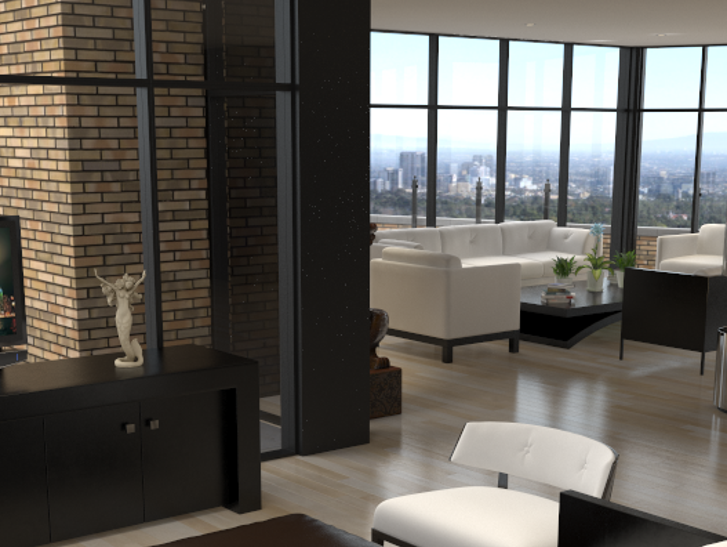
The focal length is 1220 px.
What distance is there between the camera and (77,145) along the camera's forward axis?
5.98 metres

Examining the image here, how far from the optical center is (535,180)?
1363 centimetres

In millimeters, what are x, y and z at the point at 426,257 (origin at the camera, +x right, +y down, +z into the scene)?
(510, -121, 9861)

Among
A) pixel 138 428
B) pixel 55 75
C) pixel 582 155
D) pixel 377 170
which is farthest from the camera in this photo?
pixel 582 155

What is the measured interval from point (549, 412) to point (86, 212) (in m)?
3.45

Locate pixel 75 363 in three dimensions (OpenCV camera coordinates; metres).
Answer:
(-1.35, 0.42, 5.70)

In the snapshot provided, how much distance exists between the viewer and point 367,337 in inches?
278

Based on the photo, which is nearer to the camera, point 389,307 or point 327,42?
point 327,42

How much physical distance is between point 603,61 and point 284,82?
817 centimetres

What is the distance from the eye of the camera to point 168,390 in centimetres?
549

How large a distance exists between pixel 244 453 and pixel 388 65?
7.07m

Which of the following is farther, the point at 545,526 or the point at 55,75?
the point at 55,75

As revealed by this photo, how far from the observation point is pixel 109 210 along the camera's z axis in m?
6.11

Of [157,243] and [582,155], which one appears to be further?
[582,155]

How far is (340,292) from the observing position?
6916 mm

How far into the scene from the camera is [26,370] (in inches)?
218

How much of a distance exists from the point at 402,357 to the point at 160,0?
4455 millimetres

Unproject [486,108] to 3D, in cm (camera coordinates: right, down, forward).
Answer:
(128, -170, 1298)

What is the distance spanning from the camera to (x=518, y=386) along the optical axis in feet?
28.9

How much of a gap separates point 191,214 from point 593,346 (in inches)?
200

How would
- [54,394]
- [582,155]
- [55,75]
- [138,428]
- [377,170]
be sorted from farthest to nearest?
[582,155] > [377,170] > [55,75] > [138,428] > [54,394]

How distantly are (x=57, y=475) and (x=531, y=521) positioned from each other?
219 centimetres

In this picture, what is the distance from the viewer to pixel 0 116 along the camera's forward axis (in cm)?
574
